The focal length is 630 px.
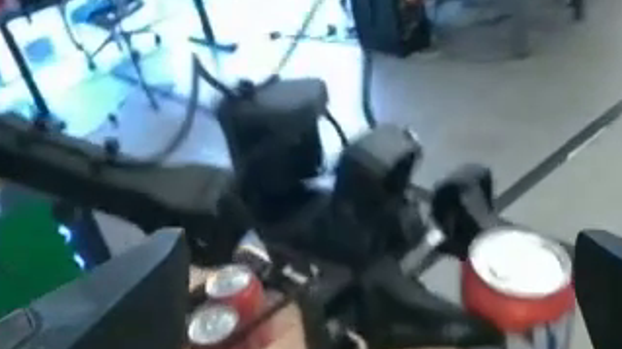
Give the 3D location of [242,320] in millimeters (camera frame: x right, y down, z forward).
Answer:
(-72, 156, 692)

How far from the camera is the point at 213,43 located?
15.398ft

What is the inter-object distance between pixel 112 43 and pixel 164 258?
4947mm

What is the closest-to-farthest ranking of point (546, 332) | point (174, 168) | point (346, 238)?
point (546, 332) < point (346, 238) < point (174, 168)

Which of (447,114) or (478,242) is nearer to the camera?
(478,242)

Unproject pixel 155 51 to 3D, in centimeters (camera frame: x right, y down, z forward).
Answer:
(-120.5, -95.5, 496.8)

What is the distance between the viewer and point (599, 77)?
298.4cm

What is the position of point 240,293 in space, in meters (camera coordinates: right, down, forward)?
(-0.078, 0.132, 0.720)

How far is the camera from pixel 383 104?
3322mm

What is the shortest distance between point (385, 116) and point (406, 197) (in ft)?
9.36

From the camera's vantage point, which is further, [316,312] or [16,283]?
[16,283]

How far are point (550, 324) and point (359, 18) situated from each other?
12.257 ft

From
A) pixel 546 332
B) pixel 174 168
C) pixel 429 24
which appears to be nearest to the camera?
pixel 546 332

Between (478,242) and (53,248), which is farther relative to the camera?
(53,248)

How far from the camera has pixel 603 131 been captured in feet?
8.46

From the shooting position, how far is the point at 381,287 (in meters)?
0.36

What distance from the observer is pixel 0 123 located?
1.674 feet

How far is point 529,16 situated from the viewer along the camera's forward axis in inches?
139.98

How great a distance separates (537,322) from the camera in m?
0.34

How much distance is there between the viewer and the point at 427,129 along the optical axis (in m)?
2.99

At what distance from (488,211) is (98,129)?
12.318ft

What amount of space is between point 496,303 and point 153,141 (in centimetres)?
338.1

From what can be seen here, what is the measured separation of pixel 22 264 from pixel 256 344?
1.21 metres
